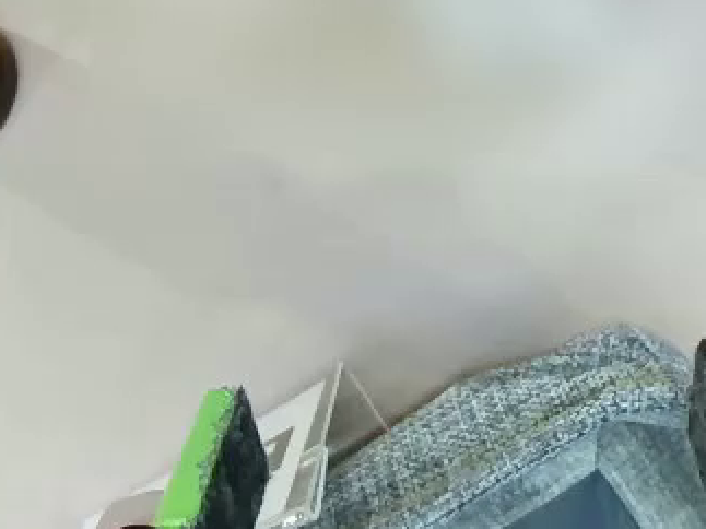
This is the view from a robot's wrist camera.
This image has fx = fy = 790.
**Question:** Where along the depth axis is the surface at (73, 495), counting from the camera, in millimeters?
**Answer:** approx. 281 mm

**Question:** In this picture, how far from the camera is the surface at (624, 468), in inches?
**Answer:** approx. 8.9 in

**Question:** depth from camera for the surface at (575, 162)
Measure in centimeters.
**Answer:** approx. 23.5 cm

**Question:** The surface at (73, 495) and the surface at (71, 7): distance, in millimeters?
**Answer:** approx. 186 mm

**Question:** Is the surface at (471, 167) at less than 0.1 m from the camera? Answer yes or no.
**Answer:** no

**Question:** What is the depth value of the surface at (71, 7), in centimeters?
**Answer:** approx. 27.7 cm

